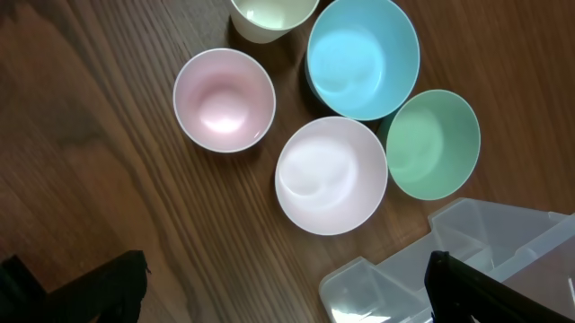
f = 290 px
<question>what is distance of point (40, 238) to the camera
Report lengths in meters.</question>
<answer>The depth is 0.276 m.</answer>
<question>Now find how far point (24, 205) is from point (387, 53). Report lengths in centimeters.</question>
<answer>Around 39.4 cm, point to point.</answer>
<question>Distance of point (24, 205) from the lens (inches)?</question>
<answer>I'd say 10.6 in.</answer>
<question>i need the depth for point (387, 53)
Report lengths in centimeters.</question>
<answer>Maybe 32.1 cm.</answer>
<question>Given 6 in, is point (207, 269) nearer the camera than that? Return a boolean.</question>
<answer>False</answer>
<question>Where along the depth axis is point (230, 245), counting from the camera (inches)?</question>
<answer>That's 12.6 in.</answer>
